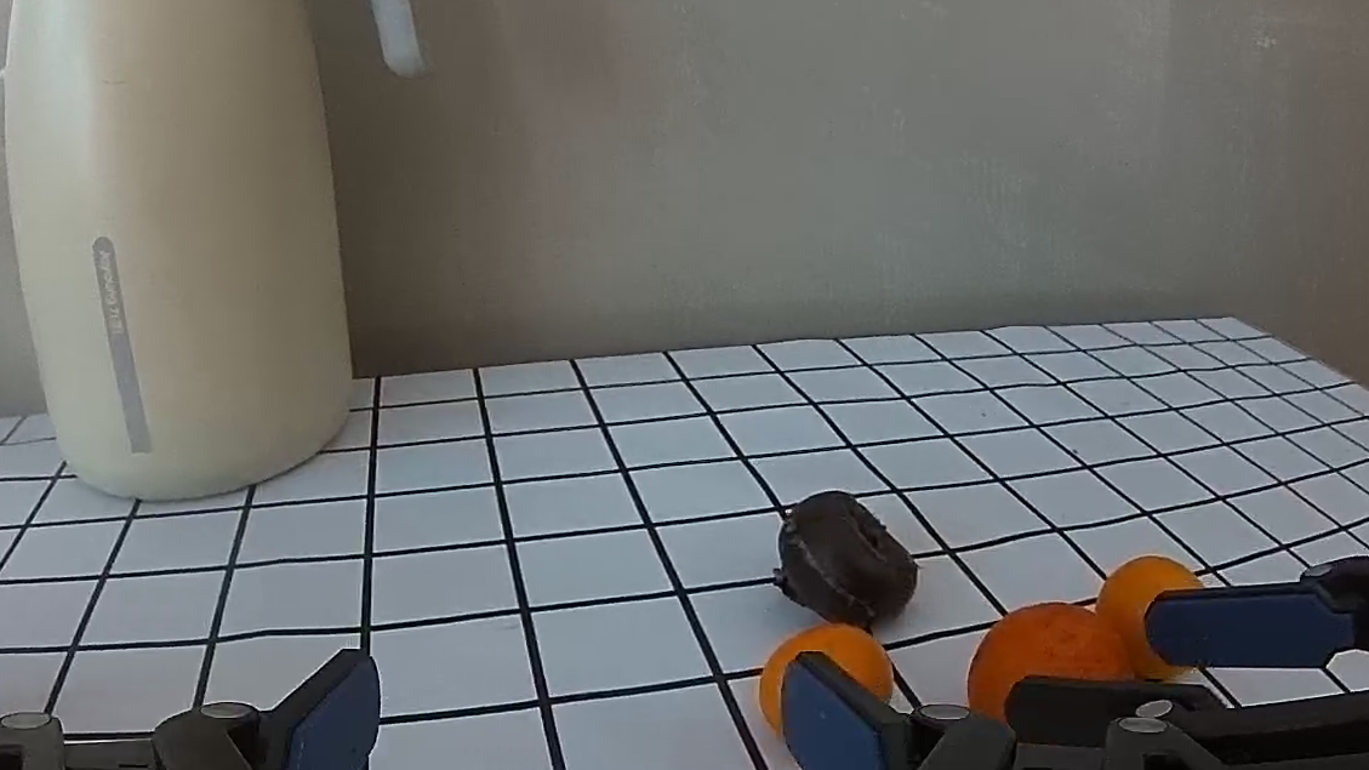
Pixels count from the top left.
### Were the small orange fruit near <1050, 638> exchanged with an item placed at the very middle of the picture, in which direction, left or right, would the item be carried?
right

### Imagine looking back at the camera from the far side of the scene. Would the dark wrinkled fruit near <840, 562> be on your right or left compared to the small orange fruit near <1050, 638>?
right

